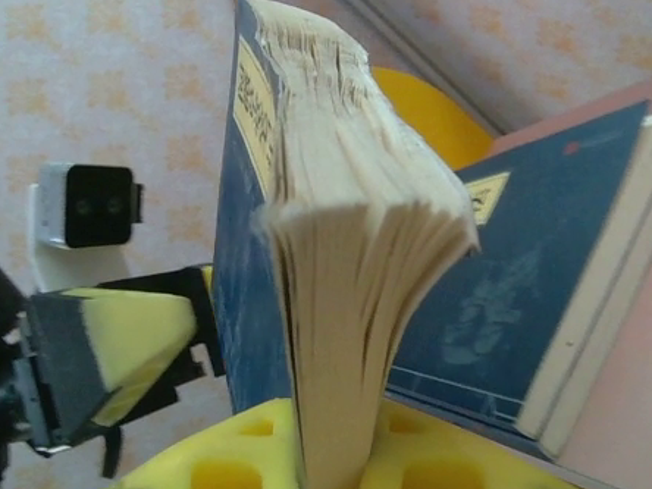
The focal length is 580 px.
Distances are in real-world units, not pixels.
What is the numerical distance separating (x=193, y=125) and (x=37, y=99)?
0.629ft

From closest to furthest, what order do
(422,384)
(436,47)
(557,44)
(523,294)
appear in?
1. (523,294)
2. (422,384)
3. (557,44)
4. (436,47)

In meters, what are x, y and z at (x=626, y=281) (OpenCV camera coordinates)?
(0.102, 0.012, 0.193)

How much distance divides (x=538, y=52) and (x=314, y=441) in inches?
28.49

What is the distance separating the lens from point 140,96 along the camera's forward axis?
744 mm

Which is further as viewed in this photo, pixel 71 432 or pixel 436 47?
pixel 436 47

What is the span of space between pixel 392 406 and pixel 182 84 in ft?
2.425

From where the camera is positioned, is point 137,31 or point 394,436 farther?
point 137,31

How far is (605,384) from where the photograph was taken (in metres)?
0.179

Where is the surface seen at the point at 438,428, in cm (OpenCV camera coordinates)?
(1.6, 2.5, 8.1)

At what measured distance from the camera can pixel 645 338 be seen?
177mm

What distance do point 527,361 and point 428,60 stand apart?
2.348 feet

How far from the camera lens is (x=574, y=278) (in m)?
0.193

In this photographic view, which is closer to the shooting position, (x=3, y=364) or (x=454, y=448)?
(x=454, y=448)

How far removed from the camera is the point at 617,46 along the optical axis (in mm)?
598

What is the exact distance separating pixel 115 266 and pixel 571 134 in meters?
0.234

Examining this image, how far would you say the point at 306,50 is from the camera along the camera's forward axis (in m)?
0.083

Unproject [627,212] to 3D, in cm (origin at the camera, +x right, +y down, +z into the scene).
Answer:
(10.6, -1.1, 19.7)

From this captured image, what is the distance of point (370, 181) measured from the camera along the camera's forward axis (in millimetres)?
61

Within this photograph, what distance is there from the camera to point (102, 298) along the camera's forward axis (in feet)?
0.716

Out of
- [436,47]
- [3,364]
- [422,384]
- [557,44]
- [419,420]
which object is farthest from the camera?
[436,47]

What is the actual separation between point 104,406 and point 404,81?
27.1cm

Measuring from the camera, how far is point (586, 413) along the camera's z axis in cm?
17.9
